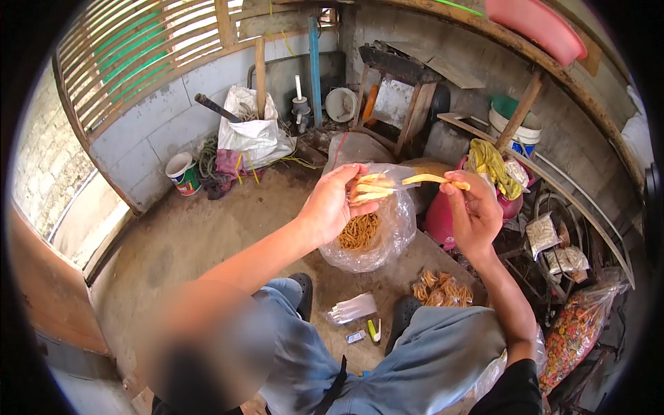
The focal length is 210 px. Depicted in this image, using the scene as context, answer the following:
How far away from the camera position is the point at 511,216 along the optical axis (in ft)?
2.216

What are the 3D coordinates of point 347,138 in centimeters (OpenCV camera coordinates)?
(6.3, -39.1, 102.5)

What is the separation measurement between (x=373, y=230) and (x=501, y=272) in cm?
59.4

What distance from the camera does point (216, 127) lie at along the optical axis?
1.091m

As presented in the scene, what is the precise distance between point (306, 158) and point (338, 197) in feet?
3.124

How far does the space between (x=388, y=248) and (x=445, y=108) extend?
3.186 feet

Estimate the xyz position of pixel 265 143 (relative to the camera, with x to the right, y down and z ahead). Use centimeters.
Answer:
(-36.4, -37.6, 102.1)

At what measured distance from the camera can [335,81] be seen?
1463 mm

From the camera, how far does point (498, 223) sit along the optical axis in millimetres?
198

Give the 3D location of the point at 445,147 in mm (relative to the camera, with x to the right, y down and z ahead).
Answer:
(616, -383, 1028)

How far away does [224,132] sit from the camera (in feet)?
3.051

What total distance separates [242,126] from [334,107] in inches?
31.17

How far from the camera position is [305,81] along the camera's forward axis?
4.132ft

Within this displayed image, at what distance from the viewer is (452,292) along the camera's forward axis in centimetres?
72.4

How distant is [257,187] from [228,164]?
20.3 centimetres

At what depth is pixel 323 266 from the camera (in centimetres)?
84.1

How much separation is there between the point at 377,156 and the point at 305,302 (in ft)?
2.412

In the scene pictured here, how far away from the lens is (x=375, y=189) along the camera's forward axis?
289mm
